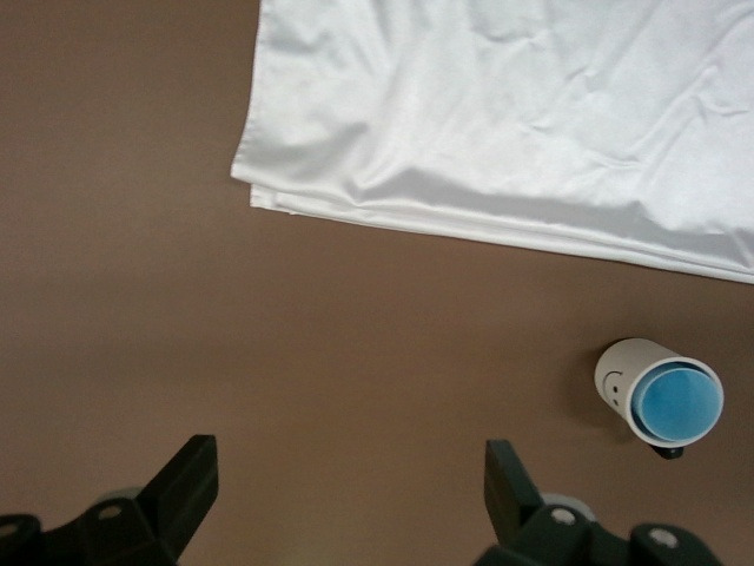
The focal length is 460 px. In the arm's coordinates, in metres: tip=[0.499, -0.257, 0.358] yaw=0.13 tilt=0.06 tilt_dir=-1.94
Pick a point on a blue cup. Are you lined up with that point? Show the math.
Blue cup: at (676, 400)
Spot straight below the gripper: (381, 297)
Gap right in the image ≈ 0.297 m
Gap up in the image ≈ -0.097 m
Image right, in the arm's axes = (cos(yaw), sin(yaw)) = (cos(0.13), sin(0.13)) = (0.992, 0.130)
Image up, in the arm's axes = (-sin(yaw), cos(yaw)) = (-0.130, 0.992)
Move = gap right * image right + gap up * image up = 0.297 * (0.992, 0.130) + (-0.097) * (-0.130, 0.992) = (0.307, -0.058) m
Goal = tip + move = (0.499, -0.257) + (0.307, -0.058) = (0.806, -0.315) m
Length of the move = sqrt(0.307^2 + (-0.058)^2) = 0.312 m
Lined up (within 0.02 m)? 0.312 >= 0.02, so no
